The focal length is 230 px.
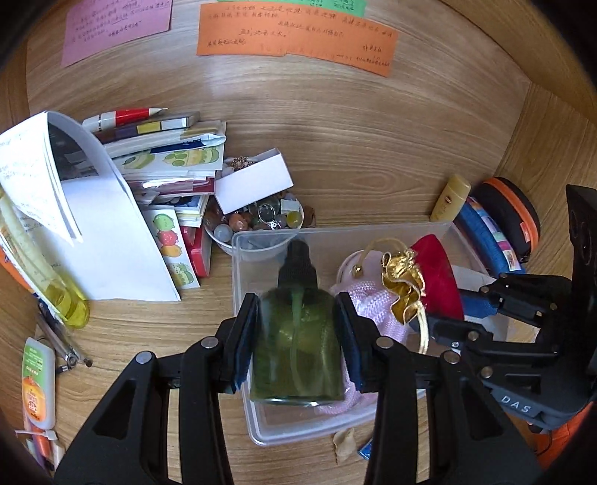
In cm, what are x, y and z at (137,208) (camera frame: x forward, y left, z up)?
(12.6, 10.9, 2.2)

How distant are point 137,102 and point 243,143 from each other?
5.44 inches

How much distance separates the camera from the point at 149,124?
15.2 cm

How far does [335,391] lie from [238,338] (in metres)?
0.046

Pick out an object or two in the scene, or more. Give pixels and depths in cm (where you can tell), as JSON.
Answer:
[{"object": "pouch", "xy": [437, 276], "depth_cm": 12.3}, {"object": "white box", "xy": [254, 183], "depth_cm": 19.9}, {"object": "yellow bottle", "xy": [49, 284]}, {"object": "green spray bottle", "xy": [299, 336], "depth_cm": 8.8}, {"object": "clear plastic bin", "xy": [239, 295]}, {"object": "orange-rimmed case", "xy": [511, 213]}]

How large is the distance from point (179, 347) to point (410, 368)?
0.657 feet

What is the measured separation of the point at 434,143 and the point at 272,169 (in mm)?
252

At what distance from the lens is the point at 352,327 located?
8.8 centimetres

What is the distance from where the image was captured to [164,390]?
0.200 feet

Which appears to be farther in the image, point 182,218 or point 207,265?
point 207,265

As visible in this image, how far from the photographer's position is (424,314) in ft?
0.393

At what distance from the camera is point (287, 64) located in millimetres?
182

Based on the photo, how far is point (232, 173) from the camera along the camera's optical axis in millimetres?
192

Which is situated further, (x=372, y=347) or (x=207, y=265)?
(x=207, y=265)

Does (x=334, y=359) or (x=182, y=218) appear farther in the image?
(x=182, y=218)

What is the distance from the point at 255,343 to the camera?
9.1 centimetres

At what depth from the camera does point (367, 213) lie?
353 millimetres

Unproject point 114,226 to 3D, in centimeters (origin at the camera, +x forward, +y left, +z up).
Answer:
(13.2, 13.9, 1.1)
